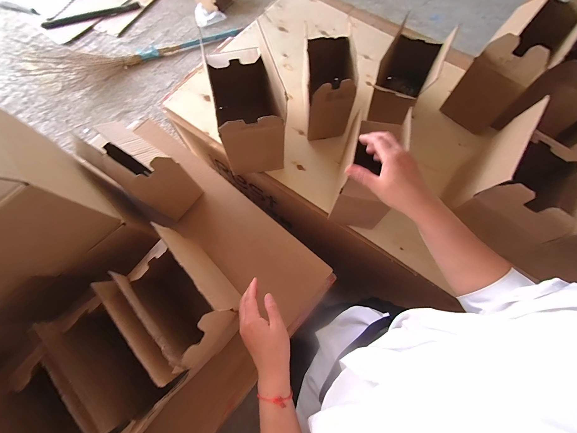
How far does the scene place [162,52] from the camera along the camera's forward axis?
6.148 ft

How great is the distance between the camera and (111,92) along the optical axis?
1.823 metres

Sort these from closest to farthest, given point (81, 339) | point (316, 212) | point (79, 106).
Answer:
1. point (81, 339)
2. point (316, 212)
3. point (79, 106)

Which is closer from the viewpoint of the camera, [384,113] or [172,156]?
[384,113]

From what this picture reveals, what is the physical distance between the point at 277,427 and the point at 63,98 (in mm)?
2489

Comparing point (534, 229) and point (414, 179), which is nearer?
point (414, 179)

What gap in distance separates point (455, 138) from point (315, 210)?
1.505 feet

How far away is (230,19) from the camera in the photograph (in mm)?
2131

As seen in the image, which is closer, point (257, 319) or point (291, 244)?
point (257, 319)

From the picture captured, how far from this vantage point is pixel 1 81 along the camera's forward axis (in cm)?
180.7

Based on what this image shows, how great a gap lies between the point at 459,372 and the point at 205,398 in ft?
1.670

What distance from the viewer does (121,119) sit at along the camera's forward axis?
1.752 m

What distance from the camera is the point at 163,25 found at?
6.857ft

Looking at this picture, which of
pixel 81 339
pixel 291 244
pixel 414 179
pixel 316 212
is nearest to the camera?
pixel 414 179

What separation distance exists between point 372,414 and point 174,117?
0.785 m

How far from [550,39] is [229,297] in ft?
3.398

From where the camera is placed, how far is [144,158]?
47.0cm

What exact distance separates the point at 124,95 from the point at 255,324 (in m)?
2.153

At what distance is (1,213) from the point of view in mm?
284

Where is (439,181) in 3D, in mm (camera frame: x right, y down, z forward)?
(456, -107, 739)

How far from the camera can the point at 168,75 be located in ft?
6.097

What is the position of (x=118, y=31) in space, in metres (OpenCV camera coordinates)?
(-1.434, -1.556, 2.048)

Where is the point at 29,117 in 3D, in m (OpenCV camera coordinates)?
(-1.881, -0.719, 1.764)
